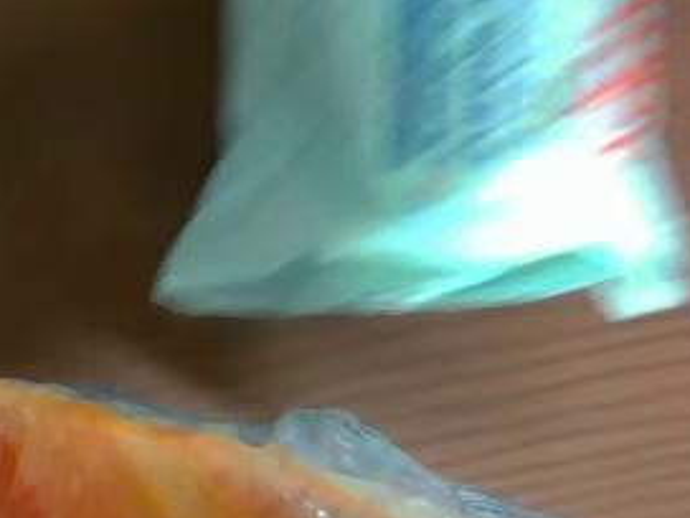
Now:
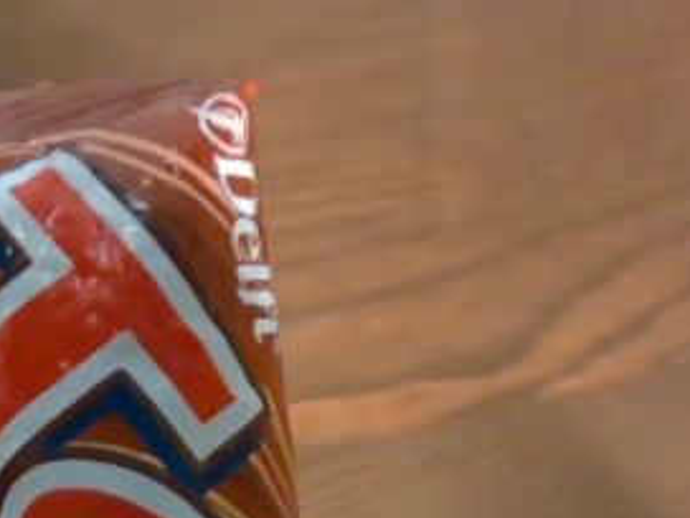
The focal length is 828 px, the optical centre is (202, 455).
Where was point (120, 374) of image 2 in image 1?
moved
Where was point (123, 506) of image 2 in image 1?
moved
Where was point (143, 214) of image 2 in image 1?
moved
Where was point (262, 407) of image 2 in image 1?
moved
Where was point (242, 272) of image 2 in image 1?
moved
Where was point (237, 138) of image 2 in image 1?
moved
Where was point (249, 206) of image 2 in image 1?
moved
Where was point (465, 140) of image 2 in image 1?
out of view
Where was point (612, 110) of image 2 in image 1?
out of view
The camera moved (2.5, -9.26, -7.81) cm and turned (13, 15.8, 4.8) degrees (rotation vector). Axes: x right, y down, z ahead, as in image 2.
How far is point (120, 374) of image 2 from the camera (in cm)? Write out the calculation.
Match in image 1: it moved, so can't triangulate
Estimated depth ≈ 7.0 cm
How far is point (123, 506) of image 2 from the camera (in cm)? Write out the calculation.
Match in image 1: it moved, so can't triangulate
Estimated depth ≈ 6.8 cm
